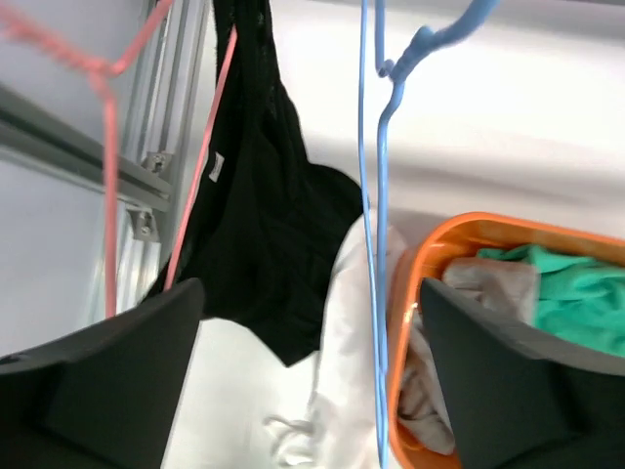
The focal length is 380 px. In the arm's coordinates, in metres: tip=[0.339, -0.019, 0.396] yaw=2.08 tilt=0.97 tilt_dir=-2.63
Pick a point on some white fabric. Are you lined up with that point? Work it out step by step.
White fabric: pixel (335, 439)
Where the gripper would land if lowered straight down: (316, 275)
Error right in the image ≈ 0.022 m
Error up in the image ≈ -0.202 m
Image right, in the arm's axes = (cos(yaw), sin(yaw)) = (cos(2.08), sin(2.08)) = (-0.487, 0.873)
Image up, in the arm's axes = (-sin(yaw), cos(yaw)) = (-0.873, -0.487)
Move = error right · image right + error up · image up = 0.022 · (-0.487, 0.873) + (-0.202) · (-0.873, -0.487) = (0.166, 0.118) m
New position = tip + move = (0.339, -0.019) + (0.166, 0.118) = (0.505, 0.099) m
Length of the move = √(0.166² + 0.118²) = 0.204 m
Lined up (within 0.02 m)? 0.204 ≥ 0.02, so no
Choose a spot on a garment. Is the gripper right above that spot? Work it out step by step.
Garment: pixel (274, 214)
Where the gripper would land if lowered straight down: (316, 275)
Error right in the image ≈ -0.051 m
Error up in the image ≈ 0.075 m
Image right, in the arm's axes = (cos(yaw), sin(yaw)) = (cos(2.08), sin(2.08)) = (-0.487, 0.873)
Image up, in the arm's axes = (-sin(yaw), cos(yaw)) = (-0.873, -0.487)
Move = error right · image right + error up · image up = -0.051 · (-0.487, 0.873) + 0.075 · (-0.873, -0.487) = (-0.041, -0.081) m
New position = tip + move = (0.339, -0.019) + (-0.041, -0.081) = (0.298, -0.100) m
Length of the move = √((-0.041)² + (-0.081)²) = 0.091 m
Lined up (within 0.02 m)? 0.091 ≥ 0.02, so no
